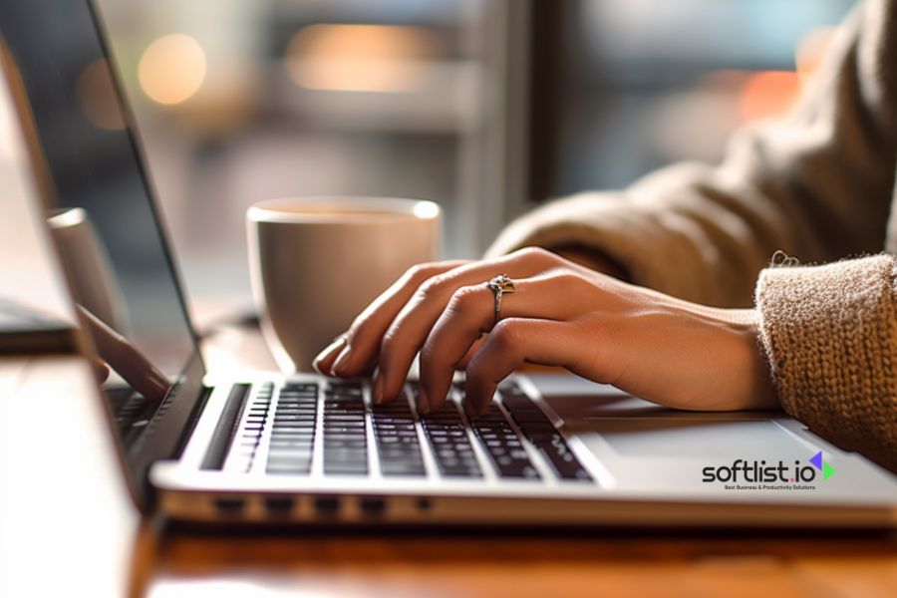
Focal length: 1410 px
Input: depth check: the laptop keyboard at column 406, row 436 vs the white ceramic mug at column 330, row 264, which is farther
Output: the white ceramic mug
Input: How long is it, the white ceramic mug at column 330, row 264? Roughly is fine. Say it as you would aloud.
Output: nine centimetres
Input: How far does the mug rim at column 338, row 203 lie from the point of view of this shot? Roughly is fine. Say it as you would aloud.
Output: sixty-five centimetres
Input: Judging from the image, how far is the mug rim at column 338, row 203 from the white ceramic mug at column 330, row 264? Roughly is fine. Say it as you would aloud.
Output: seven centimetres
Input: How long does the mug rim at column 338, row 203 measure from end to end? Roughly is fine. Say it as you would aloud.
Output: nine centimetres
